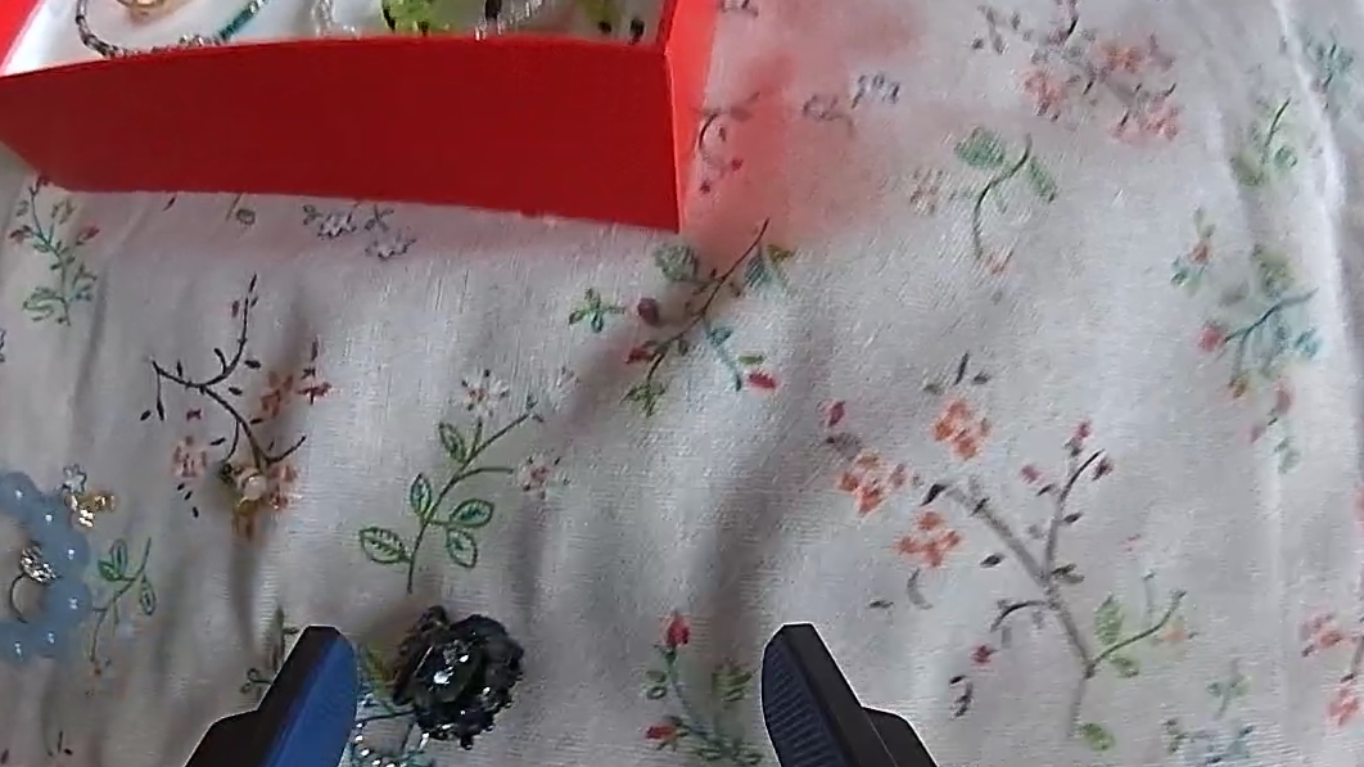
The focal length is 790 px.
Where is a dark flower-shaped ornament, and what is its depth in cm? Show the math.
Location: (461, 673)
Endpoints: (406, 636), (503, 710)
Span in the image = √((503 − 406)² + (710 − 636)²) = 122 px
Real span ≈ 2.3 cm
Depth = focal length × real span ÷ span in the image = 790 × 2.3 ÷ 122 = 14.9 cm
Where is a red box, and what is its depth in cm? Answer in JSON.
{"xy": [358, 138], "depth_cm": 14.2}
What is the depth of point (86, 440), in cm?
17.0
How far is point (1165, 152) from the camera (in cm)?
13.3
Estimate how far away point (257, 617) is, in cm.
15.2
